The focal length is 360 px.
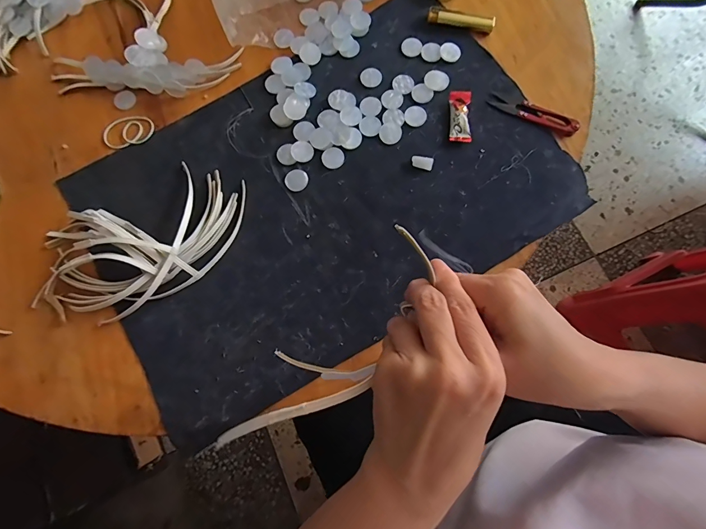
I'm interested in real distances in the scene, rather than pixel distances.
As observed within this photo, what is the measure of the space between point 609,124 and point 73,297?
147.9 centimetres

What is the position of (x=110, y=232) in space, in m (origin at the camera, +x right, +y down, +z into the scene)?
(-0.237, -0.030, 0.366)

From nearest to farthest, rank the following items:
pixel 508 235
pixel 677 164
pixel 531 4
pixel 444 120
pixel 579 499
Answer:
pixel 579 499 → pixel 508 235 → pixel 444 120 → pixel 531 4 → pixel 677 164

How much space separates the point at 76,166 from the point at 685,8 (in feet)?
6.09

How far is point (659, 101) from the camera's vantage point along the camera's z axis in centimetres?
118.0

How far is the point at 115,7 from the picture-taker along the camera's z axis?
49.5cm

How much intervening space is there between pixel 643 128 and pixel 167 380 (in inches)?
59.51

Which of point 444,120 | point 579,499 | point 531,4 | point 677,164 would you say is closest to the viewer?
point 579,499

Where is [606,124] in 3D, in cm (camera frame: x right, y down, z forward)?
(85.1, -46.9, 117.6)

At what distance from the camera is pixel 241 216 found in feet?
1.32

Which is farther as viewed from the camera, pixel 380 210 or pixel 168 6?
pixel 168 6

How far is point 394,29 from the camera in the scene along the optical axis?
45.2 cm

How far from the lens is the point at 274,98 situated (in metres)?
0.44

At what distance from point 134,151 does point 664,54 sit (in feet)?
5.48

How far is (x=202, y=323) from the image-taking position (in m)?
0.38

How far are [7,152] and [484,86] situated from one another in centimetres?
56.4

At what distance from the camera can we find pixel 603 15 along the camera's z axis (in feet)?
4.12

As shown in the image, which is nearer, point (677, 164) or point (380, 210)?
point (380, 210)

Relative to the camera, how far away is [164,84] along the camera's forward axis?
1.440 ft

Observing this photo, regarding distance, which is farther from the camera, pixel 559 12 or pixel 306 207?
pixel 559 12

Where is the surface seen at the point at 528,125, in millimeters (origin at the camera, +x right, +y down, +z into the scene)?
(204, -160, 409)

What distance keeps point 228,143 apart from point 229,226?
4.11 inches

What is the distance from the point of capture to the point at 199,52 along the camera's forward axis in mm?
470
